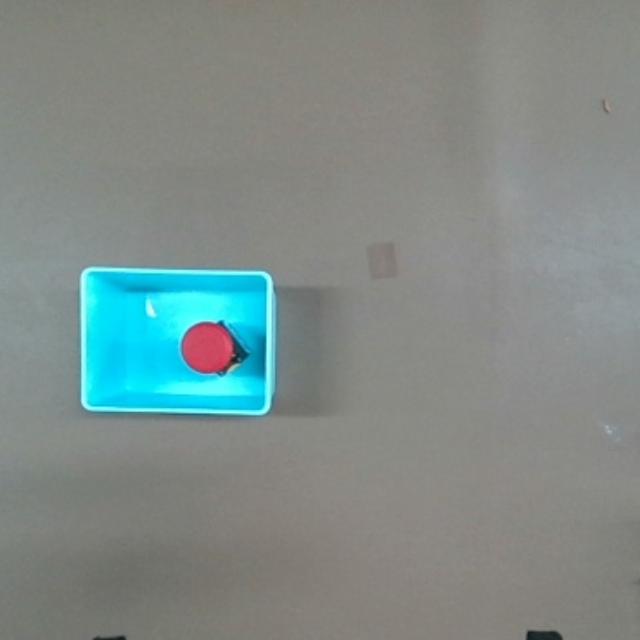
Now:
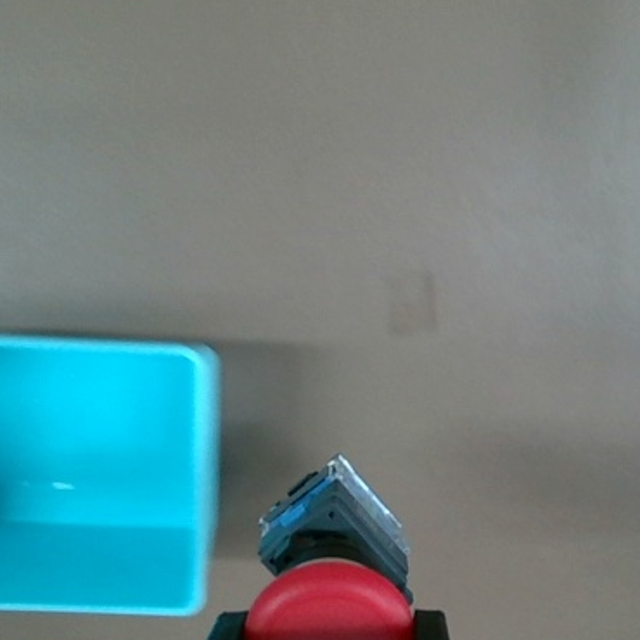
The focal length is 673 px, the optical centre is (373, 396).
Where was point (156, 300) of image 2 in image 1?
[242, 263]
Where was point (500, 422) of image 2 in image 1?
[438, 326]
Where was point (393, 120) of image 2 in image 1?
[367, 162]
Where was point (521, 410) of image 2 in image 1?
[449, 319]
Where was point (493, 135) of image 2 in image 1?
[422, 167]
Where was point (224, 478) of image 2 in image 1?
[280, 364]
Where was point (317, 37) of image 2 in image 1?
[325, 122]
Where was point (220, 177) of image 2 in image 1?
[276, 196]
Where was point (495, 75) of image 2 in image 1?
[421, 136]
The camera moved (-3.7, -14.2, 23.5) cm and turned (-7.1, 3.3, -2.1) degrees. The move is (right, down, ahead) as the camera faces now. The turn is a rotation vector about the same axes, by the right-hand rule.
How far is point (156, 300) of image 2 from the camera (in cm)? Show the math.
Match in image 1: (242, 263)
Lens distortion: small
Without the rotation = (242, 263) rotated by (7.1, -3.3, 2.1) degrees = (203, 166)
Disparity in y = 166 - 300 = -134 px
Pixels from centre = 166 - 396 = -230 px
Depth = (focal length × move down - pixels from centre × move ahead) / disparity = (673 × (-14.2) - (-230) × 23.5) / (-134) = (-9556.6 - (-5405)) / (-134) = -4151.6 / (-134) = 31.0 cm
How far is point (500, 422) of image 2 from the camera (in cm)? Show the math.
Match in image 1: (438, 326)
Lens distortion: small
Without the rotation = (438, 326) rotated by (7.1, -3.3, 2.1) degrees = (404, 242)
Disparity in y = 242 - 422 = -180 px
Pixels from centre = 242 - 396 = -154 px
Depth = (focal length × move down - pixels from centre × move ahead) / disparity = (673 × (-14.2) - (-154) × 23.5) / (-180) = (-9556.6 - (-3619)) / (-180) = -5937.6 / (-180) = 33.0 cm
